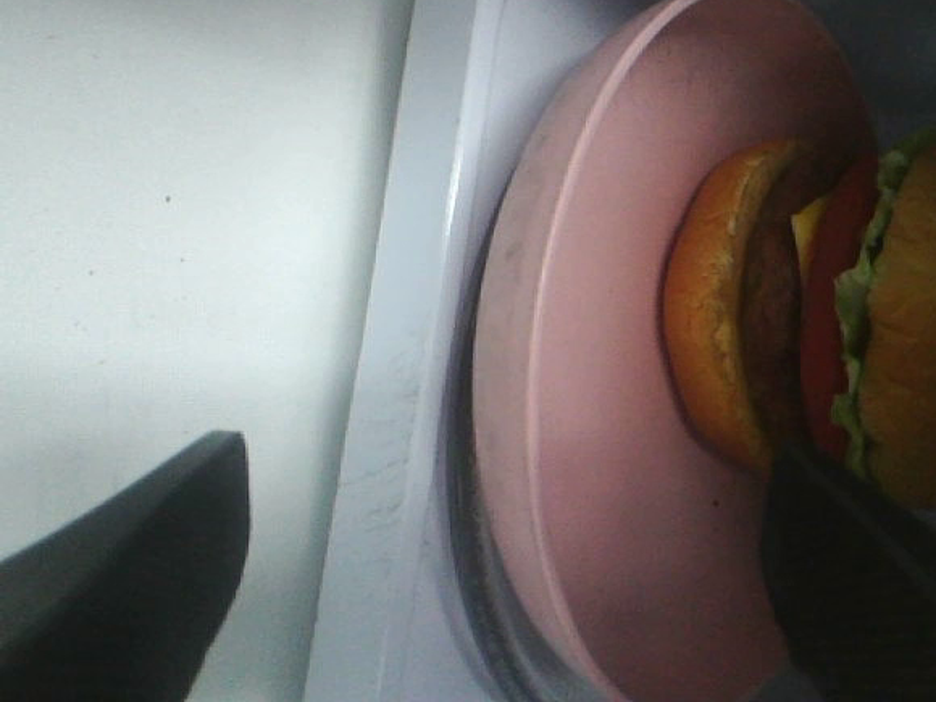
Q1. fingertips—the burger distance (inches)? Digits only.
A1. 4.5

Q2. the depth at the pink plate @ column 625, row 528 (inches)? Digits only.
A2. 9.1

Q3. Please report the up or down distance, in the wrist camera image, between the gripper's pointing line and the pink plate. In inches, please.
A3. 2.9 down

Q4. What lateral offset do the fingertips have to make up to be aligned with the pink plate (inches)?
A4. 1.3 right

